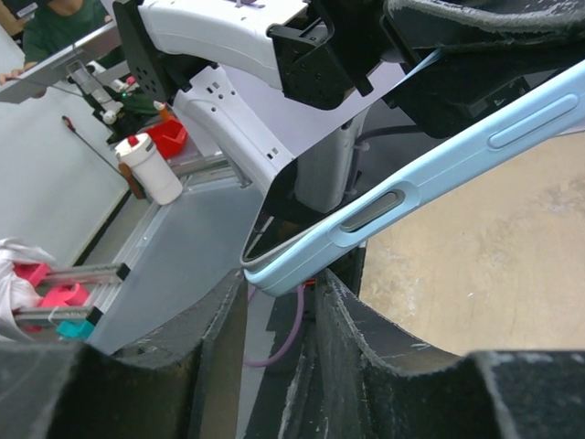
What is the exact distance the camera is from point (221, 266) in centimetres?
71.2

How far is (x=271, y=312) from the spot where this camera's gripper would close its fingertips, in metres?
0.454

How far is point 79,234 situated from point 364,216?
2.981 m

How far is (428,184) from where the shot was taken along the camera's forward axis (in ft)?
0.319

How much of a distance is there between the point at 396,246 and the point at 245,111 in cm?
29.2

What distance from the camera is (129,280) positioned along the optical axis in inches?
31.79

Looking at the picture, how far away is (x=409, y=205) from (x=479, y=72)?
0.059m

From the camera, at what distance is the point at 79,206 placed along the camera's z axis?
271.2 cm

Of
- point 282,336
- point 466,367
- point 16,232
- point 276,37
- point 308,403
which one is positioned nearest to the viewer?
point 466,367

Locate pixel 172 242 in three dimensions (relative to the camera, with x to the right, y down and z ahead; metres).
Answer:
(-0.257, 0.050, 0.840)

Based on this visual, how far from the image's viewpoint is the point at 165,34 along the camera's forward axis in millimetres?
392

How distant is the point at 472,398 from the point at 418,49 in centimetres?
14.6

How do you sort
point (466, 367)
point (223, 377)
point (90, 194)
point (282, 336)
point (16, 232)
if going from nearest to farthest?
point (466, 367) < point (223, 377) < point (282, 336) < point (16, 232) < point (90, 194)

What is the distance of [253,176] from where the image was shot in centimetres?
50.7

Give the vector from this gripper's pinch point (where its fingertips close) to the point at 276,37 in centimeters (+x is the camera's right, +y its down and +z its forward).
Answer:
(-0.7, -16.1, 14.4)

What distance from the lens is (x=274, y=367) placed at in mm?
517

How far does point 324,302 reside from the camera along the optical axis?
10.7 centimetres

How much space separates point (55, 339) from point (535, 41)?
0.932m

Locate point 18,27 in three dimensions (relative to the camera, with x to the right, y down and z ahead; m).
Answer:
(-1.708, -1.194, 2.425)

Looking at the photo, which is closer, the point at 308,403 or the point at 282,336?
the point at 308,403

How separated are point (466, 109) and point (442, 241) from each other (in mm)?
459

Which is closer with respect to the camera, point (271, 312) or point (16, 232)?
point (271, 312)

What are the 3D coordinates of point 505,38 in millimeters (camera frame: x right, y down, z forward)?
(58, -49, 108)

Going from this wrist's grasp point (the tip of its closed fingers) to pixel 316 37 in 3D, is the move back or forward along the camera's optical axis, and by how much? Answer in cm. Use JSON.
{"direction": "forward", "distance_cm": 12.7}

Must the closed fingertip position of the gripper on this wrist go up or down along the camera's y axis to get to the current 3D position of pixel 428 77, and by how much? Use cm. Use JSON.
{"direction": "up", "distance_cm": 7.9}

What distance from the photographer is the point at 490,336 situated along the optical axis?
0.441 m
